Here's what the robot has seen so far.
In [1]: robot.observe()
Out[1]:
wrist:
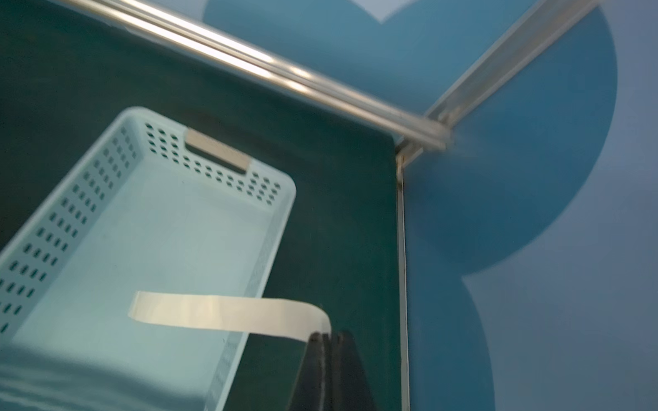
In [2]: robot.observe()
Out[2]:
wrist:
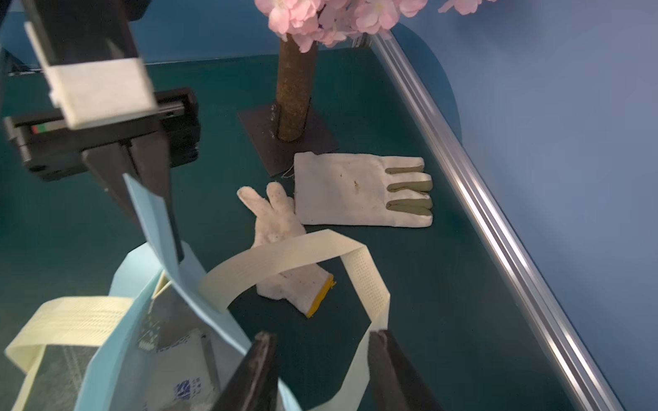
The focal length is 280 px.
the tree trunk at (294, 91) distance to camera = 41.5 cm
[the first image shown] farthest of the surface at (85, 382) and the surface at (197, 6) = the surface at (197, 6)
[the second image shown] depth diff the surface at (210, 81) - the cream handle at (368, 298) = 37.9 cm
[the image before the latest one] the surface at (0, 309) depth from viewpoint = 23.8 cm
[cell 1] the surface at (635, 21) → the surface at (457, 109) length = 21.0 cm
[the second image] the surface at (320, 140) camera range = 53.4 cm
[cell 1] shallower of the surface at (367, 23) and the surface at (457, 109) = the surface at (367, 23)
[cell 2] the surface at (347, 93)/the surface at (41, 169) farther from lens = the surface at (347, 93)
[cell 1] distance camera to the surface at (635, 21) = 27.2 cm
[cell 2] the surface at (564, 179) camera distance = 38.5 cm
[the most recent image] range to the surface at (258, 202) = 44.7 cm
